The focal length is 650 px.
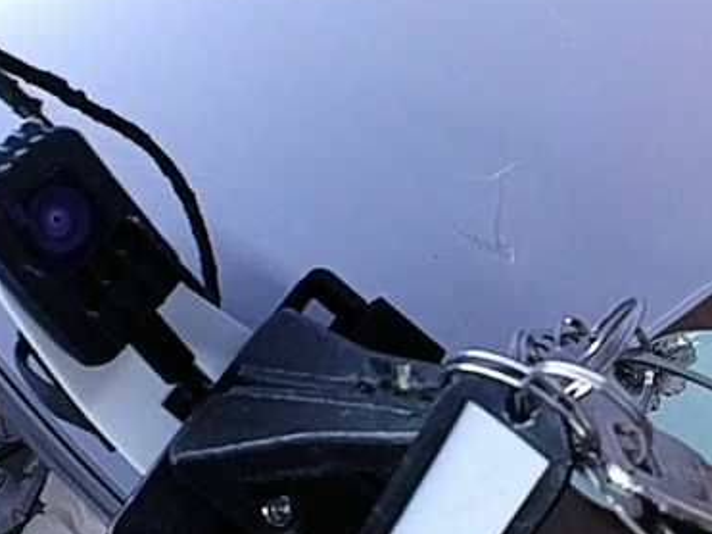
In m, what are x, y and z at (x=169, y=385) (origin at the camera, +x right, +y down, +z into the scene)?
(-0.049, 0.030, 0.164)

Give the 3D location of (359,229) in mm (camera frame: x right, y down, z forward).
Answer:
(4, -35, 616)

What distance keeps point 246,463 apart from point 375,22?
509 millimetres

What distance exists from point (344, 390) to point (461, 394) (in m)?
0.030

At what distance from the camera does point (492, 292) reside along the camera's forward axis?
0.645 metres

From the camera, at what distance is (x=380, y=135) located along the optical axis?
59.3 centimetres

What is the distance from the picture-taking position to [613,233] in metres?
0.636

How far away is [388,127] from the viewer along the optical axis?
59.1 cm

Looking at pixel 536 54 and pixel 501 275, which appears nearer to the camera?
pixel 536 54

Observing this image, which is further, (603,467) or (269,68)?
(269,68)

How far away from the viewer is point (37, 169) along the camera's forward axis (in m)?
0.132

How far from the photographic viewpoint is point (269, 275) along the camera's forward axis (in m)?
0.619

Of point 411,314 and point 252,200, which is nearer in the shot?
point 252,200

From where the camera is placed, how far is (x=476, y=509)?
83 millimetres

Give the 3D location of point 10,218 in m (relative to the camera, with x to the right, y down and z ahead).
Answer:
(-0.075, -0.010, 0.128)

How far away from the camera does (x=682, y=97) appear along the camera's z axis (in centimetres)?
59.9

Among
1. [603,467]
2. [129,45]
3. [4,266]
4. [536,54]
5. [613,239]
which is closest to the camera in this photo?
[603,467]

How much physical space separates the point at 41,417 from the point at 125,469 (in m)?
0.106

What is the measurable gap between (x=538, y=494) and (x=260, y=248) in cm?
54.8

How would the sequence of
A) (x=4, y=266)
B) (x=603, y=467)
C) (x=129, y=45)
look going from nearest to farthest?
(x=603, y=467) < (x=4, y=266) < (x=129, y=45)

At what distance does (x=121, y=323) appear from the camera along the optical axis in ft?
0.473

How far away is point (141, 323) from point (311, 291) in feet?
0.186

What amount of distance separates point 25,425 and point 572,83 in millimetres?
657
